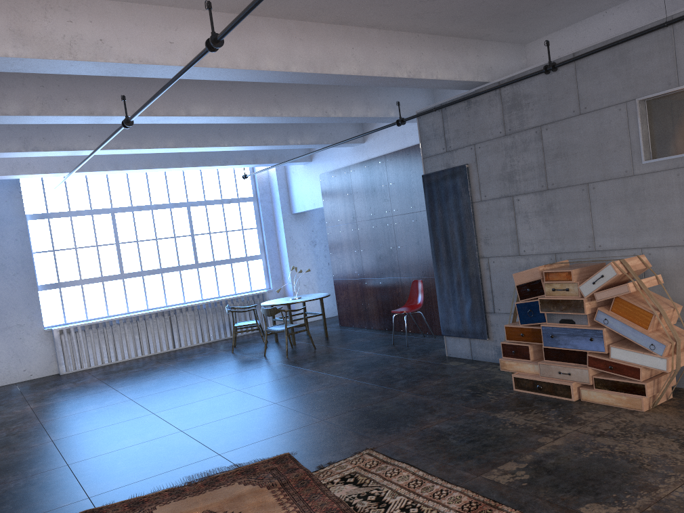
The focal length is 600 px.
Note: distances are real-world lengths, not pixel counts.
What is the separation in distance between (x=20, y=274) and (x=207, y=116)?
6.02m

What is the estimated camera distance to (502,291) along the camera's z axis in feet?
23.5

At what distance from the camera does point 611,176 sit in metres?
5.79

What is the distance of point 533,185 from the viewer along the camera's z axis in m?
6.60

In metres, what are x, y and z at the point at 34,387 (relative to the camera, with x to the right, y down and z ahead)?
(-5.17, 2.21, 10.29)

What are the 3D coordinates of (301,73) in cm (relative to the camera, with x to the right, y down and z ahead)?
(-40, -180, 598)

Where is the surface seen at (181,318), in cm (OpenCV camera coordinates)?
(-328, 127, 1243)

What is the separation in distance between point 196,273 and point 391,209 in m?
4.82

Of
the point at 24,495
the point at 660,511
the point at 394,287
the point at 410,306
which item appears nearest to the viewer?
the point at 660,511

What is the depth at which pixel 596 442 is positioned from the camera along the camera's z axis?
4.47m

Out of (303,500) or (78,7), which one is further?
(78,7)

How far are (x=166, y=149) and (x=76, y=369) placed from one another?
194 inches

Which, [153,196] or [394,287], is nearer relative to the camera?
[394,287]

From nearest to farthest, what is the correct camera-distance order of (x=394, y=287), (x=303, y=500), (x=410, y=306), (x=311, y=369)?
1. (x=303, y=500)
2. (x=311, y=369)
3. (x=410, y=306)
4. (x=394, y=287)

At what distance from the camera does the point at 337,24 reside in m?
6.18

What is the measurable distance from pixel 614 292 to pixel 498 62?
364 cm

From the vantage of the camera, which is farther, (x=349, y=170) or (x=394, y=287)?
(x=349, y=170)

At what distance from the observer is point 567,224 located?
6276 mm

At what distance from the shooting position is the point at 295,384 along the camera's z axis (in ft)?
25.5

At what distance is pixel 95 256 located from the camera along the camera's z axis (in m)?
11.9

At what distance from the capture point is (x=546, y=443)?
4596mm

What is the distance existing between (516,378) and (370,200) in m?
5.55

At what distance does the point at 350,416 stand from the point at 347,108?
4367mm
